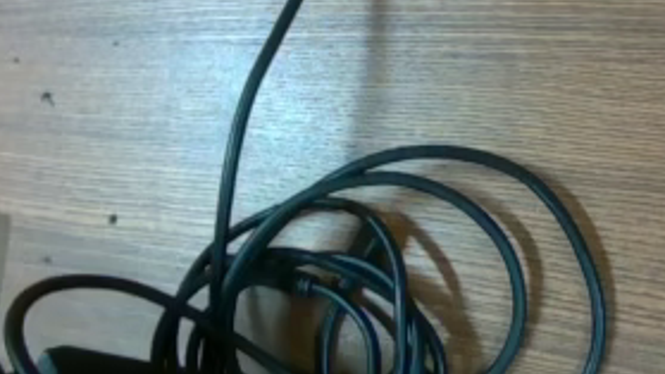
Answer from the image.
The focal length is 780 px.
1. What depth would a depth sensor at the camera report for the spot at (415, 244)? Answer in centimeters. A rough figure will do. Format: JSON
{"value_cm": 33}
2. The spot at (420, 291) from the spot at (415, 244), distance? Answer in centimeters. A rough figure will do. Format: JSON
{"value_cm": 2}
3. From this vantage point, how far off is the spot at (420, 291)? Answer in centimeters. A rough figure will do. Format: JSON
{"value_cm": 32}
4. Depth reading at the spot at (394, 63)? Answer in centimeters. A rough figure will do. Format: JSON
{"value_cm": 34}
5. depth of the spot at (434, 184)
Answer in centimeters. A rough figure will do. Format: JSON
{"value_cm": 32}
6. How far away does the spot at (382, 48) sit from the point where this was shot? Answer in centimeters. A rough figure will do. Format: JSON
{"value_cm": 34}
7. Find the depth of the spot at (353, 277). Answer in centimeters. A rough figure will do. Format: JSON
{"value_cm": 33}
